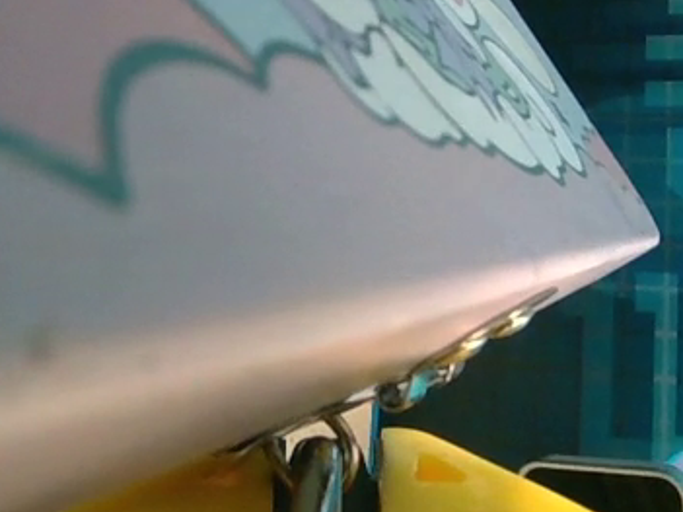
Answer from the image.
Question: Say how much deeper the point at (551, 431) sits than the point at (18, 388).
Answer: 63.9 cm

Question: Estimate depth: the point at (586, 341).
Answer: 67.1 cm

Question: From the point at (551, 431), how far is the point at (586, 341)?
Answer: 8.3 cm

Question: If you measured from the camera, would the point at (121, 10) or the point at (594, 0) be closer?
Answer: the point at (121, 10)

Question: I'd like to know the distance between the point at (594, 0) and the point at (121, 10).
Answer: 73.5 cm

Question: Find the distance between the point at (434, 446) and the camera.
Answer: 8.7 cm

